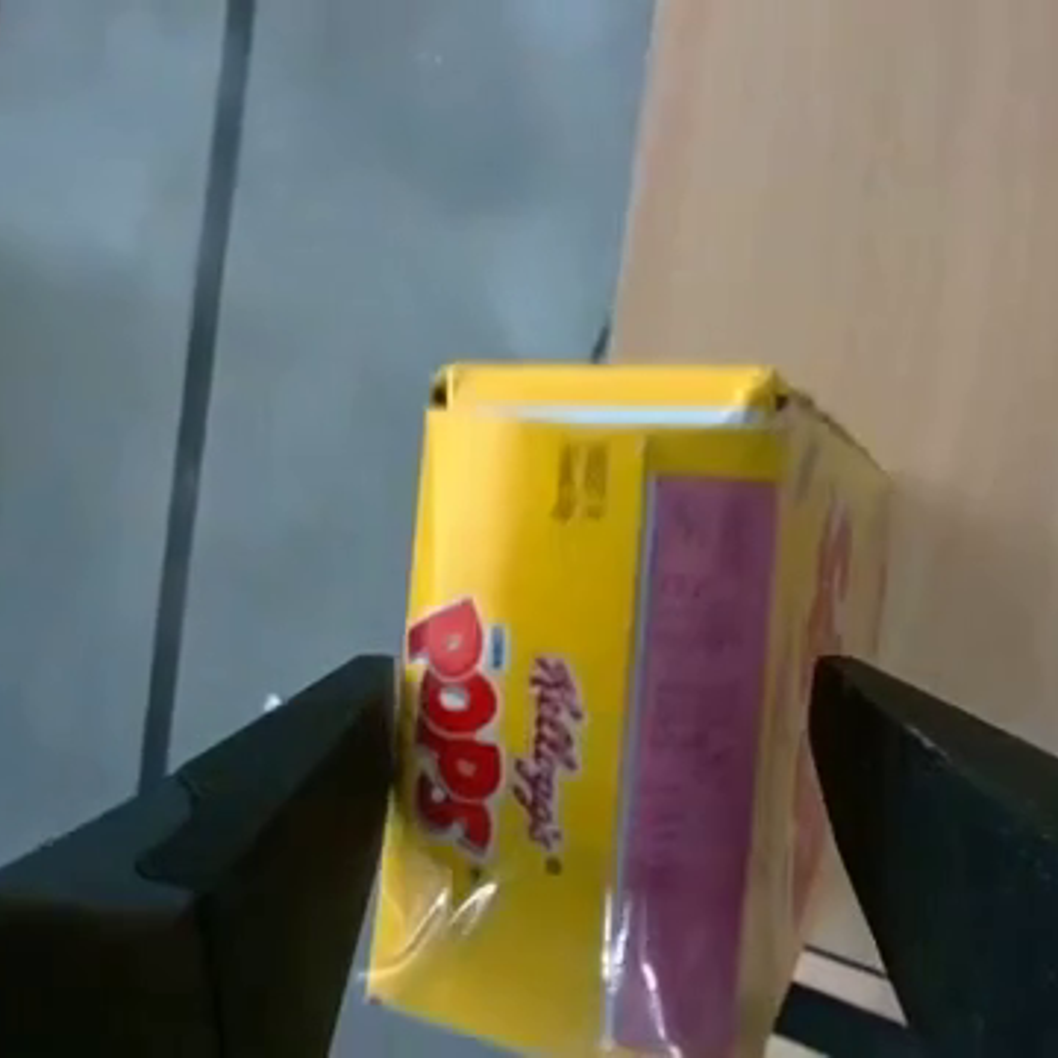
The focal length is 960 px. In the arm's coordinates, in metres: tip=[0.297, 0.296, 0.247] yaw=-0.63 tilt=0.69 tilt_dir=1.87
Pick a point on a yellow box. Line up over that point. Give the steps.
Yellow box: at (650, 533)
Spot straight below the gripper: (617, 702)
Offset right in the picture ≈ 0.014 m
Offset up in the picture ≈ 0.019 m
Picture right, in the arm's axes = (cos(yaw), sin(yaw)) = (cos(-0.63), sin(-0.63)) = (0.808, -0.589)
Picture up, in the arm's axes = (-sin(yaw), cos(yaw)) = (0.589, 0.808)
Move = offset right × picture right + offset up × picture up = 0.014 × (0.808, -0.589) + 0.019 × (0.589, 0.808) = (0.023, 0.007) m
Target = tip + move = (0.297, 0.296) + (0.023, 0.007) = (0.320, 0.303) m
Distance to move = √(0.023² + 0.007²) = 0.024 m
Lined up before the move (within 0.02 m)? 0.024 ≥ 0.02, so no
